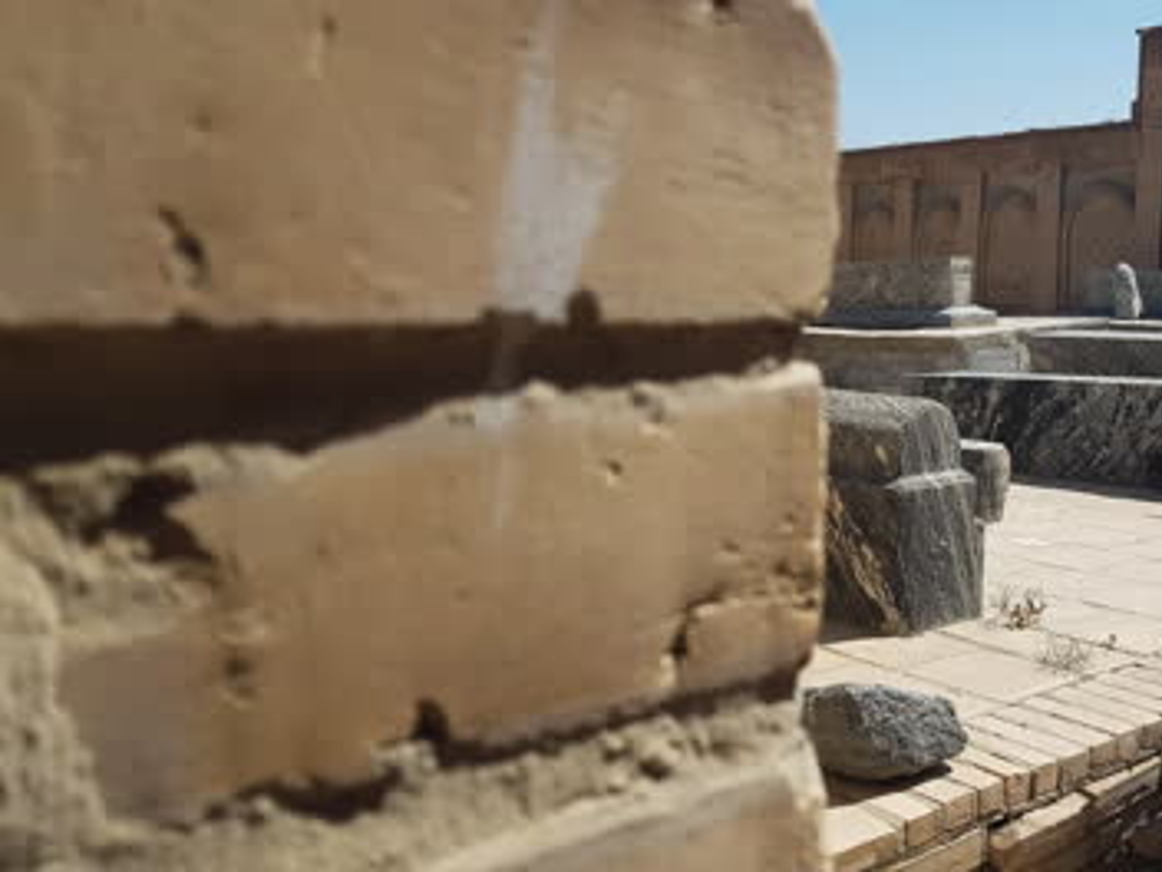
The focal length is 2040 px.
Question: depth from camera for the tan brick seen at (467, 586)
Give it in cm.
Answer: The depth is 62.4 centimeters.

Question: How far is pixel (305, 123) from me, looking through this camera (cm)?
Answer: Roughly 61.9 centimeters from the viewpoint.

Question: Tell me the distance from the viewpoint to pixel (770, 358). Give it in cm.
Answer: Around 63.3 centimeters.

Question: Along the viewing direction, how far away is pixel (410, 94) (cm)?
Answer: That's 62.1 centimeters.

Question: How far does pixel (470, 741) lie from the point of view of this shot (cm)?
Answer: I'd say 62.6 centimeters.

